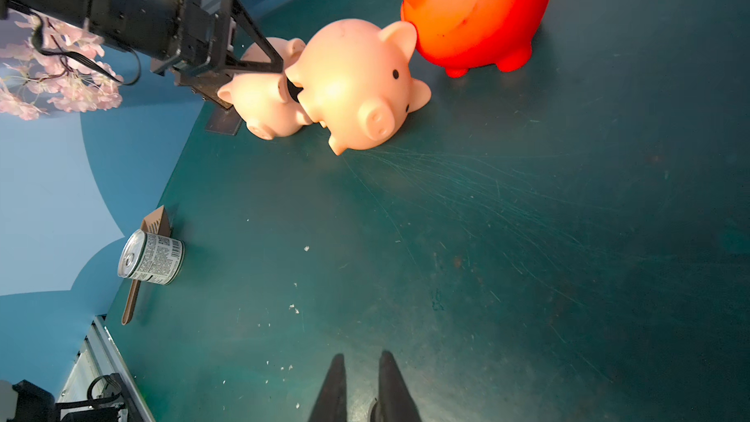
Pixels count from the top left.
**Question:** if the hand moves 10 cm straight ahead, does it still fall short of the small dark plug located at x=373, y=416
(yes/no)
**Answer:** no

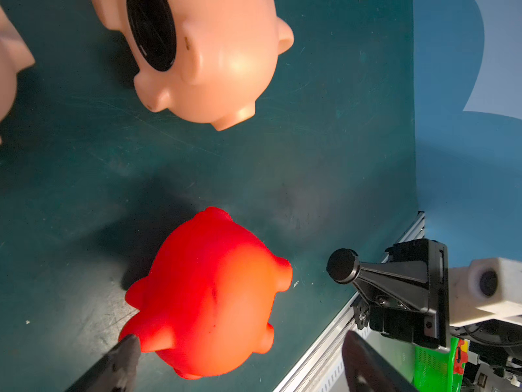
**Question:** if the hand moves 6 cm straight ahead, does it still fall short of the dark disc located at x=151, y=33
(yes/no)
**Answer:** yes

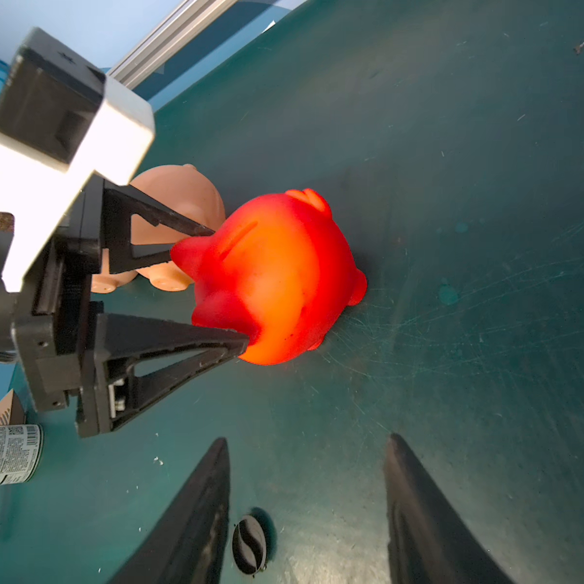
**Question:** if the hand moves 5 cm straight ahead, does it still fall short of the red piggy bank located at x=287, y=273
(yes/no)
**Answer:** yes

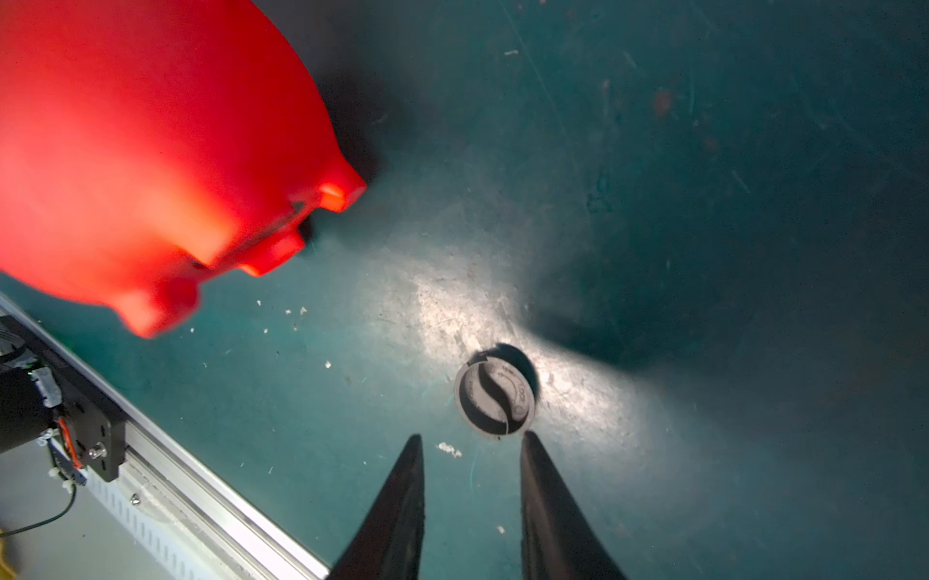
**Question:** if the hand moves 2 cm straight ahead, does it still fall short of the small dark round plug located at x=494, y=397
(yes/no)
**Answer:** yes

